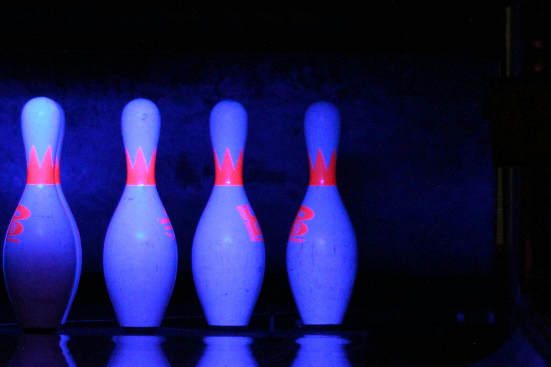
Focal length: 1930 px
how long is the glowing white bowling pin at (140, 229) actually, not in the image
Round it. Spell it out.

Thirty-nine centimetres.

What's the actual width across the glowing white bowling pin at (140, 229)? Round it. Spell it out.

Eleven centimetres.

